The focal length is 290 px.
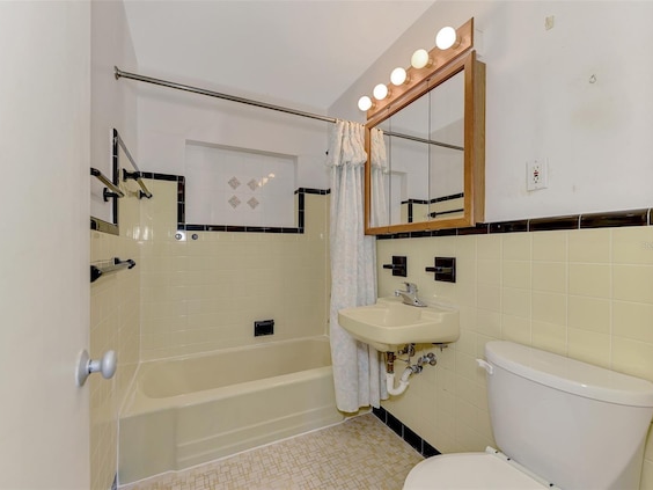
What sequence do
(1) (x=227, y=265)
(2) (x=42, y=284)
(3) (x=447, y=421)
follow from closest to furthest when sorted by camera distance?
(2) (x=42, y=284) → (3) (x=447, y=421) → (1) (x=227, y=265)

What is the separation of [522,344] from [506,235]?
41cm

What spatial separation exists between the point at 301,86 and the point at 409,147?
42.7 inches

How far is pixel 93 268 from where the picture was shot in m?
0.93

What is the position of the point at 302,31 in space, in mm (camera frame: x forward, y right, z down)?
(1675, -141, -1215)

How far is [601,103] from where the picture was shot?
933mm

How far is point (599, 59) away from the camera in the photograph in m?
0.94

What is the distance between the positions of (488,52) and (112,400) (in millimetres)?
2218

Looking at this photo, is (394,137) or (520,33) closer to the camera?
(520,33)

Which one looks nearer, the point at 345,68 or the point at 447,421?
the point at 447,421

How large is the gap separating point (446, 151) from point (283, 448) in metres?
1.78

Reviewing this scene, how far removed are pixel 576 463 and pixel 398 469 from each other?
2.94ft

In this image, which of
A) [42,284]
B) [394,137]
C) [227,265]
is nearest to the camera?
[42,284]

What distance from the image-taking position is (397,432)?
5.78ft

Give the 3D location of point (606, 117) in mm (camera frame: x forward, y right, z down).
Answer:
(923, 828, -379)

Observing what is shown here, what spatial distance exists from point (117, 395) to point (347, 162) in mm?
1738

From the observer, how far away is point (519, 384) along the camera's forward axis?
3.09 ft

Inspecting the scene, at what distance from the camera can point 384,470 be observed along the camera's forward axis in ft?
4.84

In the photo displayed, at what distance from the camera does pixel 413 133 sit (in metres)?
1.64

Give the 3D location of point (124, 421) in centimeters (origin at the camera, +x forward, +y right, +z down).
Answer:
(133, -95, 82)

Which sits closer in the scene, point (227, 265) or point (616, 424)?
point (616, 424)

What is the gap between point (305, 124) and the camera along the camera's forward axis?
2497mm

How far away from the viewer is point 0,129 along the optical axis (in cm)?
31
